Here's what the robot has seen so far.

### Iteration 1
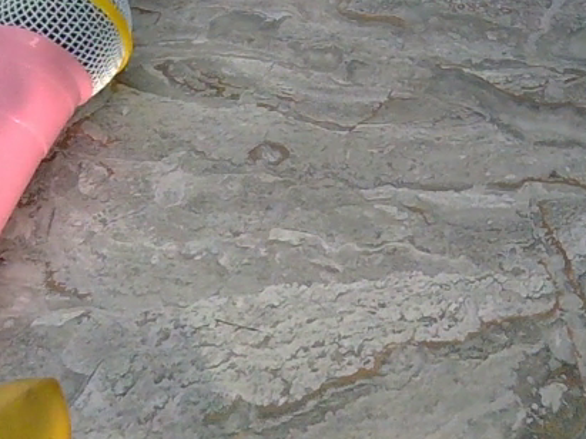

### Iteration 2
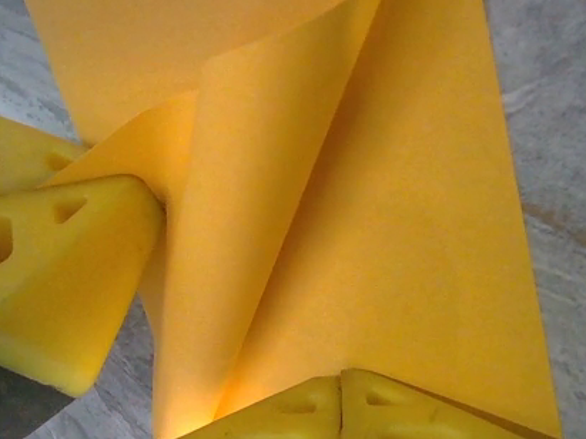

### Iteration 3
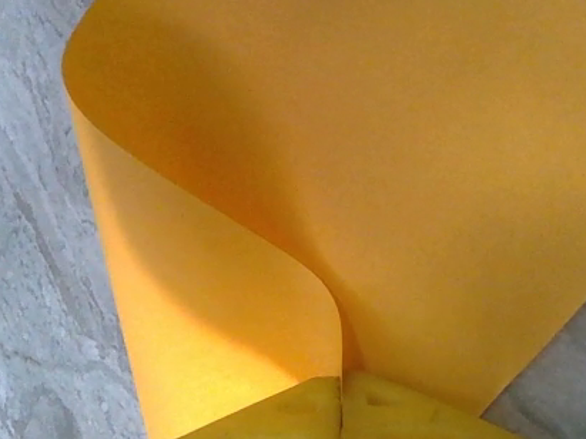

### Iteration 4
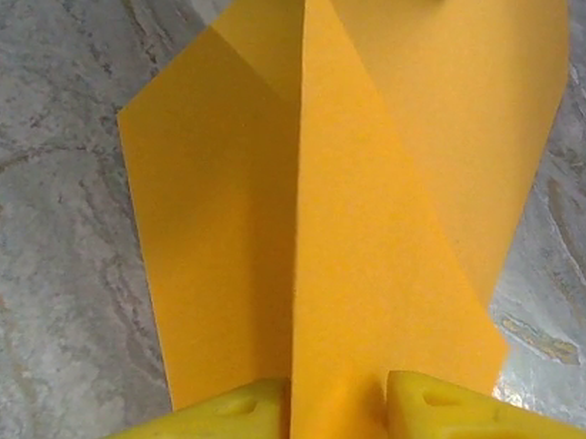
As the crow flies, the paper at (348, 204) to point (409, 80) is 1.2 inches.
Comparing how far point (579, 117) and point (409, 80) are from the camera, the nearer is point (409, 80).
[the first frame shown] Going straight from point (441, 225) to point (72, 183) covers 5.1 inches.
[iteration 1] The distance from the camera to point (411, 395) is 6.0 inches.
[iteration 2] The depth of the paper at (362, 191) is 3.0 inches.
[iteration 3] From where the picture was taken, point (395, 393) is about 3.2 inches away.
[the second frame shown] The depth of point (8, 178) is 4.0 inches.
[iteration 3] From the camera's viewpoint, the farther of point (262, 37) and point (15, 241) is point (15, 241).
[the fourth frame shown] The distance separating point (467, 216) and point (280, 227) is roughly 1.7 inches.
